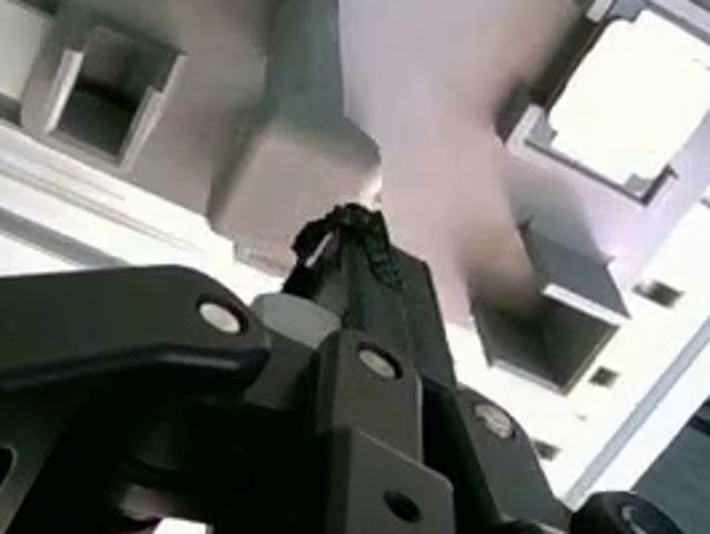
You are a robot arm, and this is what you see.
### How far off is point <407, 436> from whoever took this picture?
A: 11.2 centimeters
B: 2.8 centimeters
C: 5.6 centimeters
A: 11.2 centimeters

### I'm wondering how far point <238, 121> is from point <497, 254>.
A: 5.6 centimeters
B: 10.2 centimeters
B: 10.2 centimeters

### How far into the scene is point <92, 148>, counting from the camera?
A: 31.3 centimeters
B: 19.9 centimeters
A: 31.3 centimeters

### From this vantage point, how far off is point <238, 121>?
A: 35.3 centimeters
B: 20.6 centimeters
A: 35.3 centimeters

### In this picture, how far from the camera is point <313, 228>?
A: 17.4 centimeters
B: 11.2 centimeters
A: 17.4 centimeters

